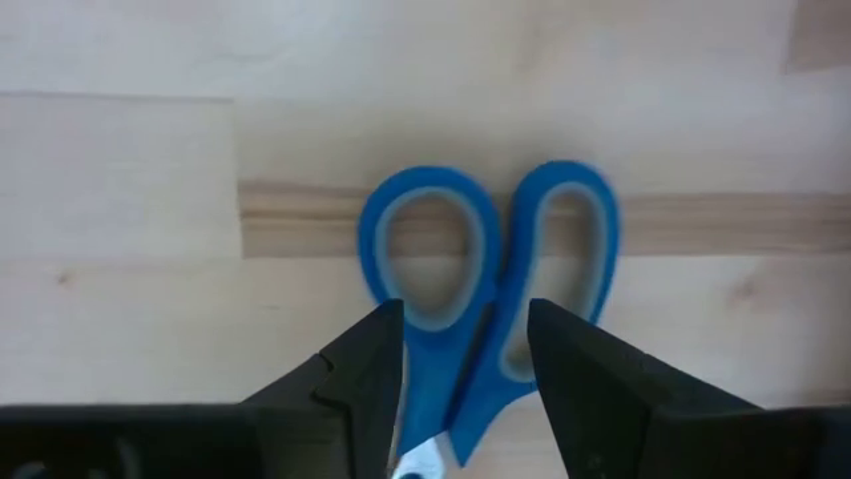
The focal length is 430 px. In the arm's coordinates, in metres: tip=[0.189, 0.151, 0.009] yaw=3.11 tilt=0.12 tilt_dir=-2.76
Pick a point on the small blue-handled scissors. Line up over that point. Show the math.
Small blue-handled scissors: pixel (487, 285)
Where the gripper would land: (454, 280)
Offset right in the image: about 0.009 m
Offset up in the image: about 0.000 m
Image right, in the arm's axes = (cos(yaw), sin(yaw)) = (cos(3.11), sin(3.11)) = (-1.000, 0.032)
Image up, in the arm's axes = (-sin(yaw), cos(yaw)) = (-0.032, -1.000)
Move = offset right * image right + offset up * image up = 0.009 * (-1.000, 0.032) + 0.000 * (-0.032, -1.000) = (-0.009, 0.000) m
New position = tip + move = (0.189, 0.151) + (-0.009, 0.000) = (0.180, 0.151) m
Length of the move = sqrt((-0.009)^2 + 0.000^2) = 0.009 m
Lined up already (within 0.02 m)? 0.009 < 0.02, so yes
